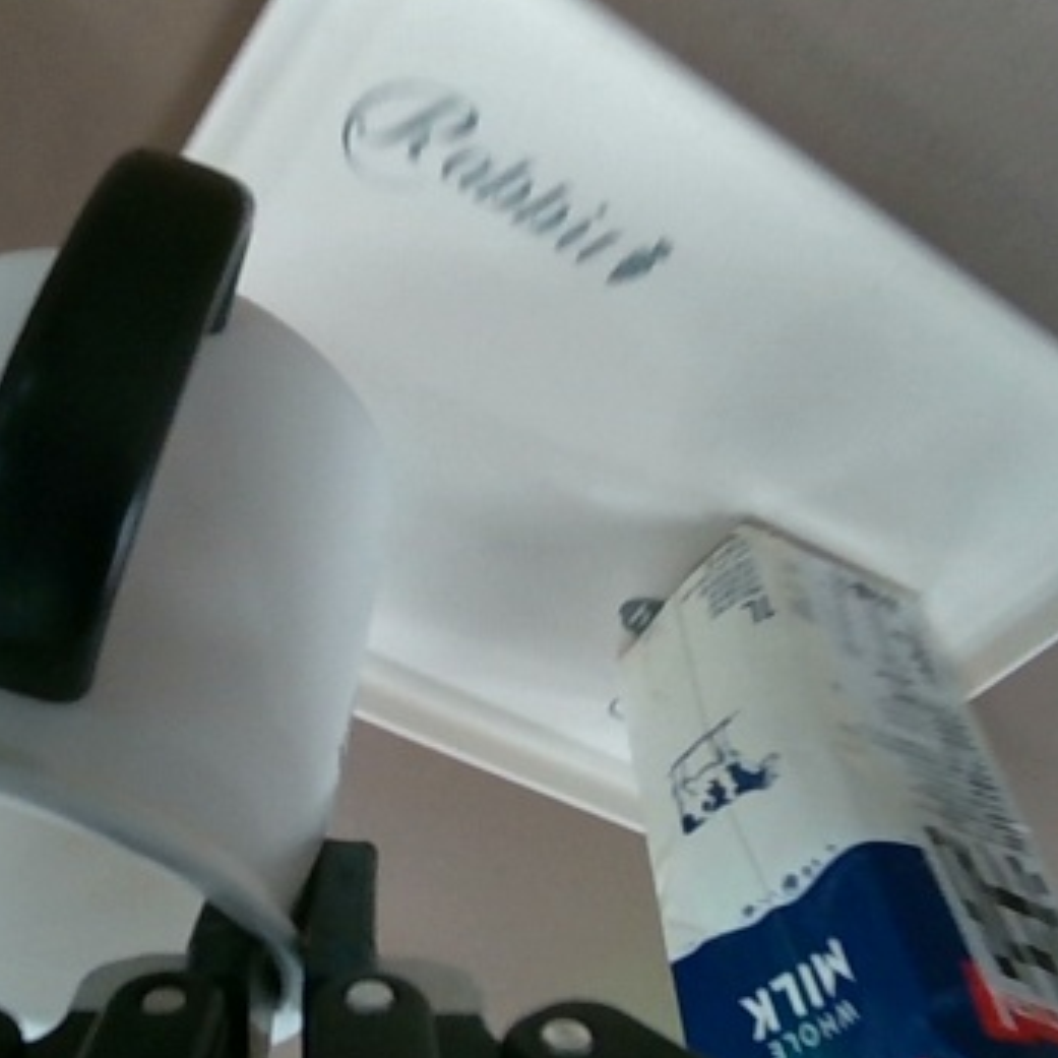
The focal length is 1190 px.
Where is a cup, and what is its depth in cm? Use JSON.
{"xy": [150, 678], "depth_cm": 12.8}
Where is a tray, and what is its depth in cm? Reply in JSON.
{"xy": [727, 370], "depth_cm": 32.0}
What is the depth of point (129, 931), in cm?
18.1
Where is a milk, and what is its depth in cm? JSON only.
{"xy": [879, 891], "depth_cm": 25.9}
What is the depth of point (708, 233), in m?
0.293
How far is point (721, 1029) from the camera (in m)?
0.279
